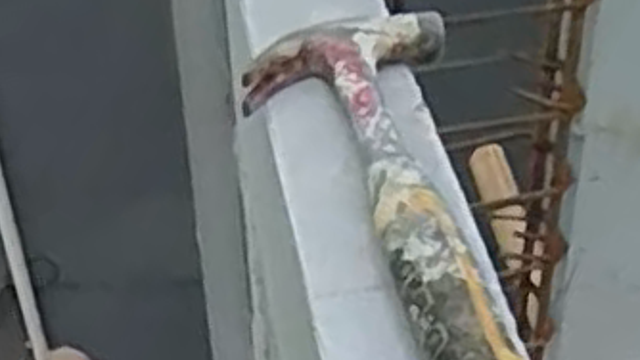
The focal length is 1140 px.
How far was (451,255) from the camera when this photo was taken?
0.41 meters

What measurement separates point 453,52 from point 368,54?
0.56 m

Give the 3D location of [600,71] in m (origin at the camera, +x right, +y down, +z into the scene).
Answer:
(0.248, -0.096, 0.999)

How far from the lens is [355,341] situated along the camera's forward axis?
41.2cm

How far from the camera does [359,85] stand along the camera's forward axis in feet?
1.71

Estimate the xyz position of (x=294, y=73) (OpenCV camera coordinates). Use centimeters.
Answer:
(-1.2, -5.1, 55.2)

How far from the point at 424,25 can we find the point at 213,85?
0.35 metres

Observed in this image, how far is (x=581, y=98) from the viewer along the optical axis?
101.0 centimetres

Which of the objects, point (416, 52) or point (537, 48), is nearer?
point (416, 52)

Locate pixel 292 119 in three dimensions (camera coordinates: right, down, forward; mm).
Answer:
(-13, -28, 530)

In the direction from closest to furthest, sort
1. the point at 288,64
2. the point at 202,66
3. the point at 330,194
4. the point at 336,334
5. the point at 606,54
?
the point at 336,334, the point at 330,194, the point at 288,64, the point at 202,66, the point at 606,54

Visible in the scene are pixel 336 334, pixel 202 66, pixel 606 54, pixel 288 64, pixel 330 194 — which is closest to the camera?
pixel 336 334

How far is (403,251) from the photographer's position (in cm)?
41.8

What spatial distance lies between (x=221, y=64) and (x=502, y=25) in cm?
34.4

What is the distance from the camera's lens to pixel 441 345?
0.38 meters

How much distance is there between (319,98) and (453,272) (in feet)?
0.54

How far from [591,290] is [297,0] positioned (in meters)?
0.65

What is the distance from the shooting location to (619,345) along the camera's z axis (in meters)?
1.20

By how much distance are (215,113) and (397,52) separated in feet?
1.17

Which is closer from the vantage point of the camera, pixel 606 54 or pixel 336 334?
pixel 336 334

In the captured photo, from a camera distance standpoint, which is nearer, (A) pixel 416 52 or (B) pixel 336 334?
(B) pixel 336 334

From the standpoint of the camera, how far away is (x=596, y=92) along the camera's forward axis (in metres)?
1.01

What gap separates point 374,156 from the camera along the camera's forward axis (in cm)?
47.9
